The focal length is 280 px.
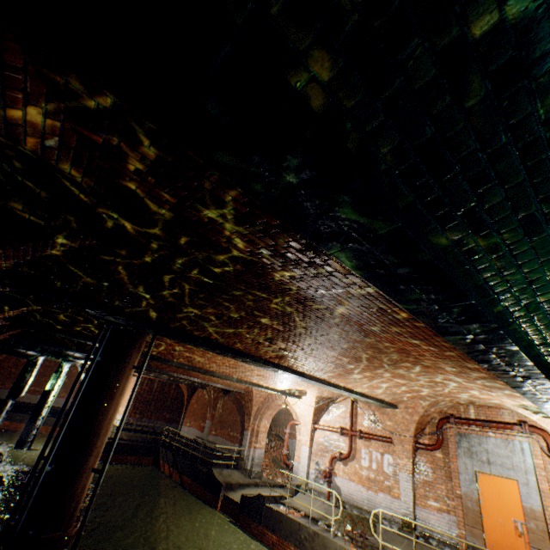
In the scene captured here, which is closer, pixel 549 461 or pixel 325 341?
pixel 325 341

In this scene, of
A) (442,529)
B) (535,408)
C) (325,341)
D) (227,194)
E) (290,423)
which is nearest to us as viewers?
(227,194)

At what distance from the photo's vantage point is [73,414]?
237 inches

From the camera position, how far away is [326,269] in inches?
108

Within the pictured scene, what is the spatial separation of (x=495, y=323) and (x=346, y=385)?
6.65 metres

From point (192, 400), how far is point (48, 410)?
32.9 ft

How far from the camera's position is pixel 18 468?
16.9 m

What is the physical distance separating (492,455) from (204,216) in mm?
11594

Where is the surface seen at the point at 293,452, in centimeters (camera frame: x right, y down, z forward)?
(137, 1314, 2036)

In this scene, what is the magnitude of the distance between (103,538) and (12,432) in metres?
13.1

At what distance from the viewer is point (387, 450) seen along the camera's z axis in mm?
11086

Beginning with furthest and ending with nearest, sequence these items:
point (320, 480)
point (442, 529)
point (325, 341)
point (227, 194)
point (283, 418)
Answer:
point (283, 418) → point (320, 480) → point (442, 529) → point (325, 341) → point (227, 194)

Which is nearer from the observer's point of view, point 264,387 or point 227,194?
point 227,194

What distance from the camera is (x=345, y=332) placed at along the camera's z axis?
199 inches

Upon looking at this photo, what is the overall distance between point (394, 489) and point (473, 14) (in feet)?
44.3

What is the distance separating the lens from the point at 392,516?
10031mm

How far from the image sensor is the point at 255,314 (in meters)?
5.03

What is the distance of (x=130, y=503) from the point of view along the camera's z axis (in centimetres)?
1842

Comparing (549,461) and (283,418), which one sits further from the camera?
(283,418)

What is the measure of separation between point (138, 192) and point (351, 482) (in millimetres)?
13872

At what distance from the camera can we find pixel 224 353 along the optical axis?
6.45m

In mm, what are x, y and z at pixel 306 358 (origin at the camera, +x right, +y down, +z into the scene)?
(782, 2088, 6852)

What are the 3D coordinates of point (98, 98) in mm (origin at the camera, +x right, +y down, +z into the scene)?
(-966, -966, 1504)
